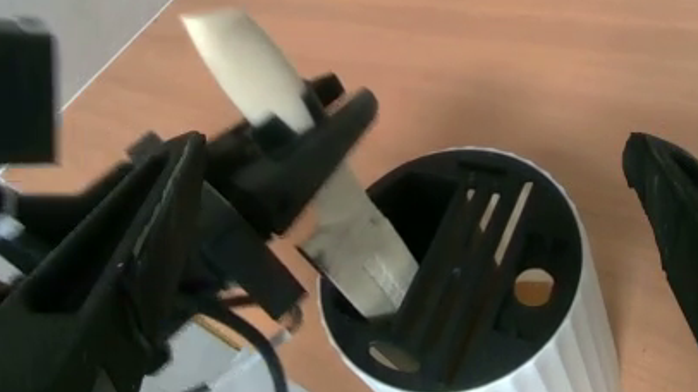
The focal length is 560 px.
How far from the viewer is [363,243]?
291 mm

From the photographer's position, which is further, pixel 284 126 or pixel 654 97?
pixel 654 97

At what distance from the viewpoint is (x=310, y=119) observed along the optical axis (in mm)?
258

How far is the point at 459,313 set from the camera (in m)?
0.278

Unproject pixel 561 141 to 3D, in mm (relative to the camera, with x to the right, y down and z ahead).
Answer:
(205, -52, 525)

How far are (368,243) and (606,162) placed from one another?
0.992 ft

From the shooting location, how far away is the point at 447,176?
1.060 feet

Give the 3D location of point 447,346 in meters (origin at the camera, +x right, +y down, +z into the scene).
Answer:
(0.048, 0.072, 0.272)

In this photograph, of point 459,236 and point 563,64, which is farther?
point 563,64

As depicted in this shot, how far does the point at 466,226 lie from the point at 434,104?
35.2cm

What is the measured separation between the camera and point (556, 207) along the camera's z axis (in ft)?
0.939

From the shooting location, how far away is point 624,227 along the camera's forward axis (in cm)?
45.1

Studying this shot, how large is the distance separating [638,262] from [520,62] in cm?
26.5

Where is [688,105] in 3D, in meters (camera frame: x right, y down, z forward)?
(0.308, -0.081, 0.485)

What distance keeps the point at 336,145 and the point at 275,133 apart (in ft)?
0.093

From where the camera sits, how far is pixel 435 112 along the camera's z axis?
618mm

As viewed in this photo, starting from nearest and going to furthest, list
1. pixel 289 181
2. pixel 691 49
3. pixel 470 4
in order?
pixel 289 181 < pixel 691 49 < pixel 470 4

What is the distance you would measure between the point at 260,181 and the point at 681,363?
0.329 metres

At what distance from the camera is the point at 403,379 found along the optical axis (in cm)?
28.1

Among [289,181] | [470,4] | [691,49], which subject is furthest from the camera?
[470,4]

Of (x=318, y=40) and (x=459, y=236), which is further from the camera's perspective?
(x=318, y=40)

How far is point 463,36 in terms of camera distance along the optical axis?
2.137 feet

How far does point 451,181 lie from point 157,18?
828 millimetres
